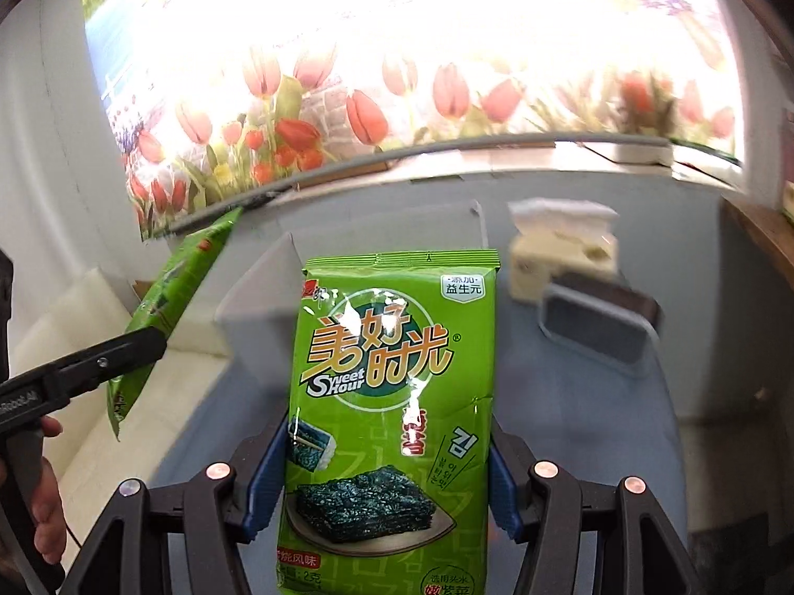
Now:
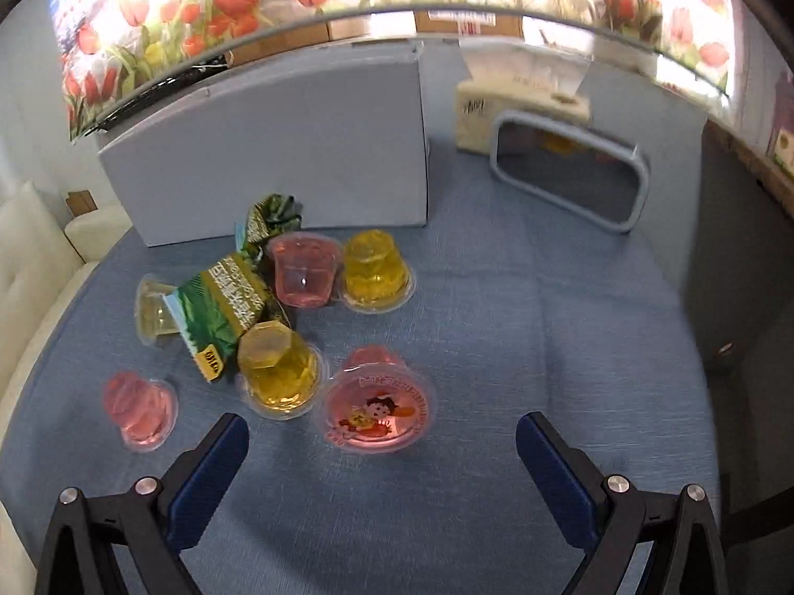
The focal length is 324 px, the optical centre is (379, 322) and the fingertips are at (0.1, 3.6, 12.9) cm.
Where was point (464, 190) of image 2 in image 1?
[518, 351]
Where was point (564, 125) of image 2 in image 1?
[593, 299]
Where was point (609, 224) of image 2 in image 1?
[626, 368]
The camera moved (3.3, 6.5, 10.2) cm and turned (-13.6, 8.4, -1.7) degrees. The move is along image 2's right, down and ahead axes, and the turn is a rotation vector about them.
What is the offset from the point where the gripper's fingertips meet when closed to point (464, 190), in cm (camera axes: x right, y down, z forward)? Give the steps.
In image 1: (518, 351)
Lens distortion: too large to triangulate
Estimated depth ≈ 25.2 cm
Right of the camera ≈ 7.2 cm
Down from the camera ≈ -11.3 cm
Offset = (right, down, depth) - fingertips = (7.2, -11.3, 25.2) - (0.1, 3.6, 12.9) = (7.1, -14.9, 12.3) cm
Between the fingers? no
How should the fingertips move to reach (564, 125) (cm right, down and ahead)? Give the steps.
In image 1: (593, 299)
Lens distortion: too large to triangulate
Estimated depth ≈ 18.3 cm
Right of the camera ≈ 14.1 cm
Down from the camera ≈ -15.1 cm
Offset = (right, down, depth) - fingertips = (14.1, -15.1, 18.3) - (0.1, 3.6, 12.9) = (14.0, -18.7, 5.4) cm
Between the fingers? no
